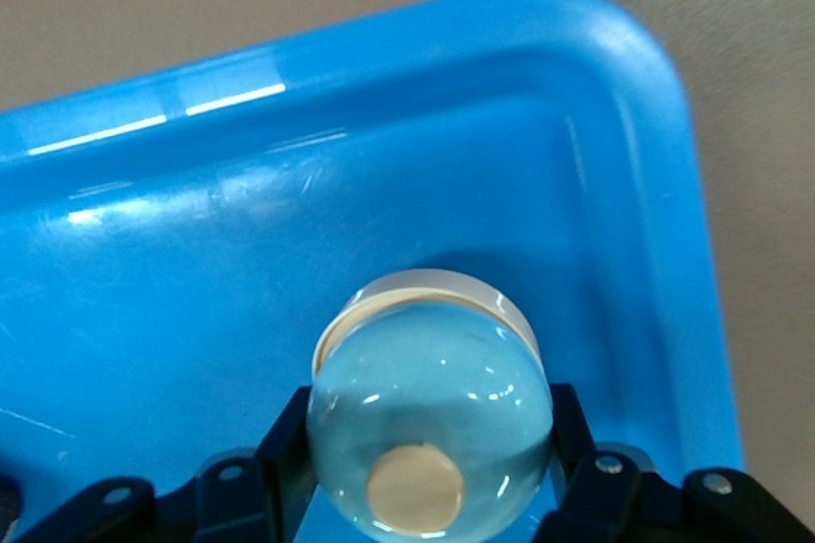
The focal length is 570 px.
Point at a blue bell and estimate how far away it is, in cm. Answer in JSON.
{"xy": [427, 425], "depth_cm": 12.1}
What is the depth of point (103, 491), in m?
0.103
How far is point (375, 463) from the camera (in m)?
0.119
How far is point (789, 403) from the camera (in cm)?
16.3
